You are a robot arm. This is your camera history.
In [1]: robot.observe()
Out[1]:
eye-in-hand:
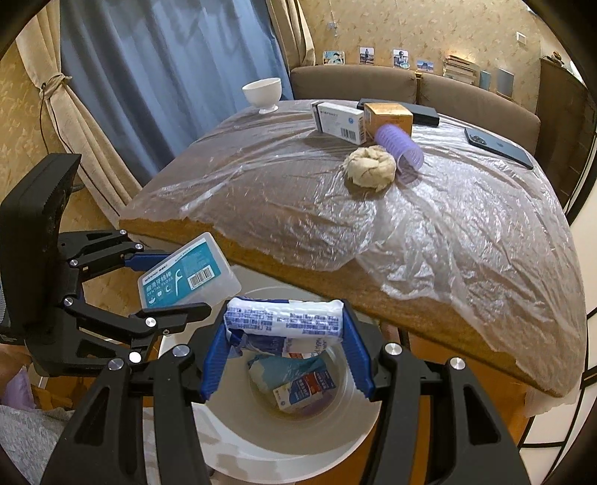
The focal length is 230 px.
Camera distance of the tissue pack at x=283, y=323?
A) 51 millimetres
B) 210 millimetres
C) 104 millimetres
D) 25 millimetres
C
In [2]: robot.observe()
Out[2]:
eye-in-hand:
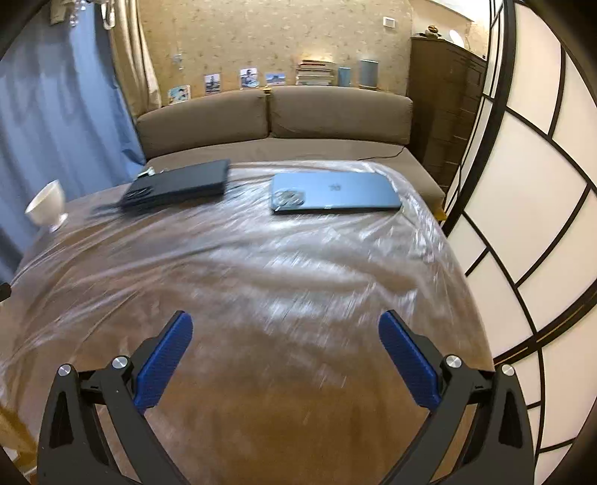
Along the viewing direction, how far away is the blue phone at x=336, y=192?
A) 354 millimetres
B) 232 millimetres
B
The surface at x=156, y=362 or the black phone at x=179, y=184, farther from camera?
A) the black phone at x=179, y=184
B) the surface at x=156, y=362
A
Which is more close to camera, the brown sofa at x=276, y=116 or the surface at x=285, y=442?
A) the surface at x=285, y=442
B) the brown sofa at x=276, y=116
A
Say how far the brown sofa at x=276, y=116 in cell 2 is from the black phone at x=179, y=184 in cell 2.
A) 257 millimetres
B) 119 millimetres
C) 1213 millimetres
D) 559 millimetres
C
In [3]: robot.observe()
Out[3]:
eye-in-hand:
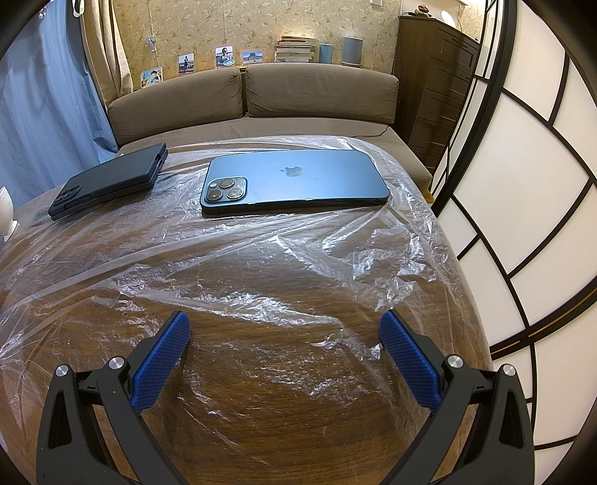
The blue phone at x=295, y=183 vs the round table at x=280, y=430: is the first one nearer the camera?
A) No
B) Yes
A
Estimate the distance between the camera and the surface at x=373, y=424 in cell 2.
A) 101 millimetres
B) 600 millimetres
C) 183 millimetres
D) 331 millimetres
A
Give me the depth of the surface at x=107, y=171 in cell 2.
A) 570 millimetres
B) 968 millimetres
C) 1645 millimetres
B
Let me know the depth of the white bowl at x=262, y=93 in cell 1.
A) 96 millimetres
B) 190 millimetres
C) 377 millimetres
C
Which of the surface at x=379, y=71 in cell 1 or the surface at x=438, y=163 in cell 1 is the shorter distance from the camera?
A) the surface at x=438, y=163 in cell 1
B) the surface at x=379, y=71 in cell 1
A
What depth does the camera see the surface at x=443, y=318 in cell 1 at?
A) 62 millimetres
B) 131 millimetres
B
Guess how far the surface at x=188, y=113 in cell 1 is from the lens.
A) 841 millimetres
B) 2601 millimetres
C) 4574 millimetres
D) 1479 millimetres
A
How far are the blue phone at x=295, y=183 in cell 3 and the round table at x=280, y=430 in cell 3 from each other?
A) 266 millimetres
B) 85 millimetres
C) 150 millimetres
C
